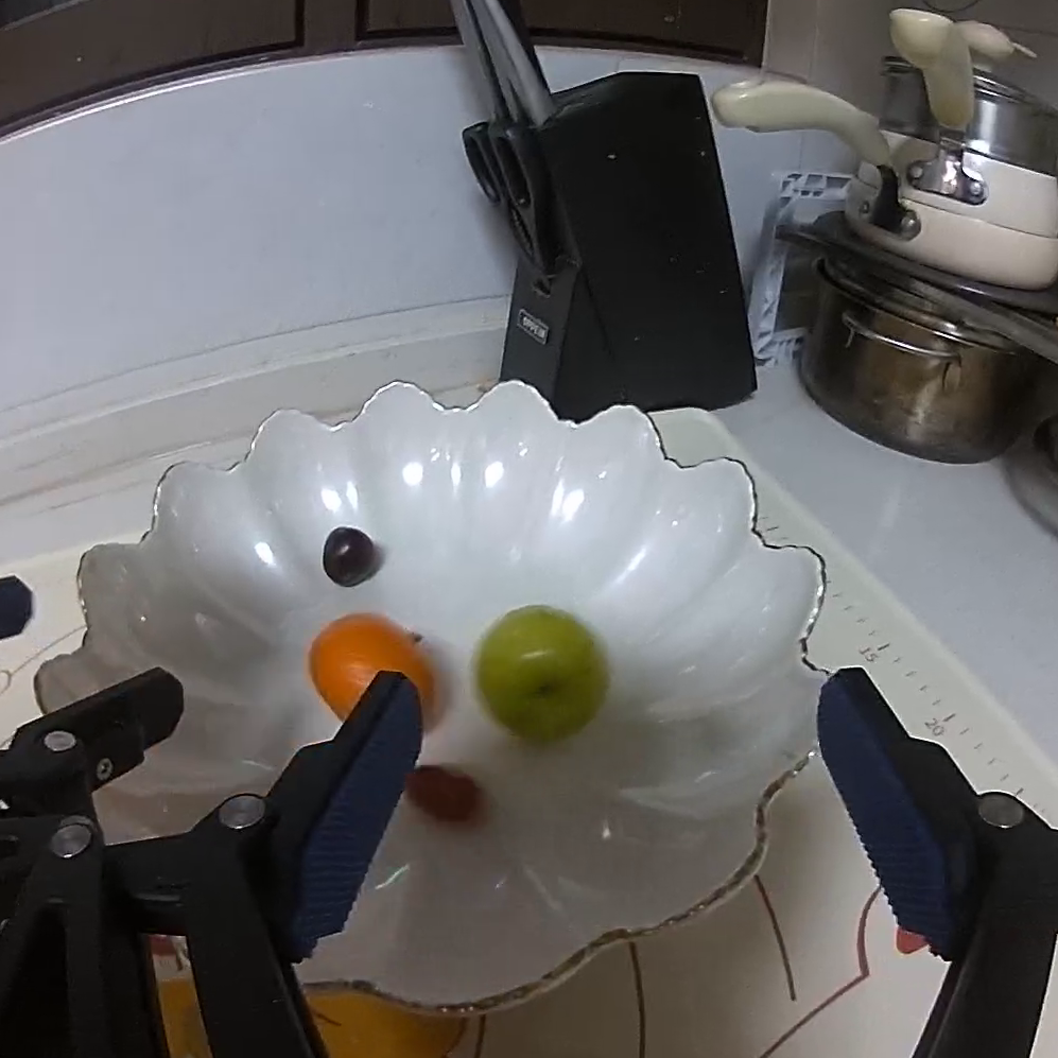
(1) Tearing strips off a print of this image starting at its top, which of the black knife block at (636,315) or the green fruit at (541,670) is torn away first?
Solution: the black knife block
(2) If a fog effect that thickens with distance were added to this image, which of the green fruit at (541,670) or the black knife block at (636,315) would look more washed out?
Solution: the black knife block
